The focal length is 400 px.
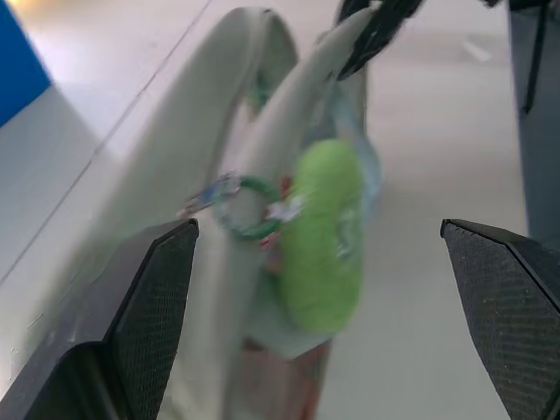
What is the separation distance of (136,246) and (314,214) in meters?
0.073

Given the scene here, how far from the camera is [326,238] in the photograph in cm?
14.2

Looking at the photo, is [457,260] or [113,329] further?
[457,260]

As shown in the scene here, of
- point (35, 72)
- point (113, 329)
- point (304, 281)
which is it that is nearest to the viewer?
point (113, 329)

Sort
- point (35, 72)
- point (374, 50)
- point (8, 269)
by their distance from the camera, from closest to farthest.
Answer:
1. point (374, 50)
2. point (8, 269)
3. point (35, 72)

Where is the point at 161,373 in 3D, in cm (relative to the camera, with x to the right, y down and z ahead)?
(-2.2, 3.1, 7.5)

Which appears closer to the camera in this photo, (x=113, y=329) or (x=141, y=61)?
(x=113, y=329)

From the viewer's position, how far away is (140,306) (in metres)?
0.066

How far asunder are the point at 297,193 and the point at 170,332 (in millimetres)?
73

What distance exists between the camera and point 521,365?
0.070 meters

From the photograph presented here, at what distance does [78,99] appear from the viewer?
0.458m

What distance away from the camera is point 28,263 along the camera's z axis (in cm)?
32.3

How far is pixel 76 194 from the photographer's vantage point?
366 millimetres

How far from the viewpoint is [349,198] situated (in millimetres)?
154

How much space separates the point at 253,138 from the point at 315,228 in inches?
1.62

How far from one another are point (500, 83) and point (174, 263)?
0.420 m

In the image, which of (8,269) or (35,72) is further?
(35,72)

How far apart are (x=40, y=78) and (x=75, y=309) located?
505 millimetres

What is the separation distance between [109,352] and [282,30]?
21.9 centimetres

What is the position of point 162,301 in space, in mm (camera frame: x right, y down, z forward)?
(-22, 18, 76)

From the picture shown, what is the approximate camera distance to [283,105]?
0.159 metres

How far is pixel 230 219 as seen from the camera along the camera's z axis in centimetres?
12.2

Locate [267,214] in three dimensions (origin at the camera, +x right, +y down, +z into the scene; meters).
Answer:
(-0.004, 0.001, 0.134)
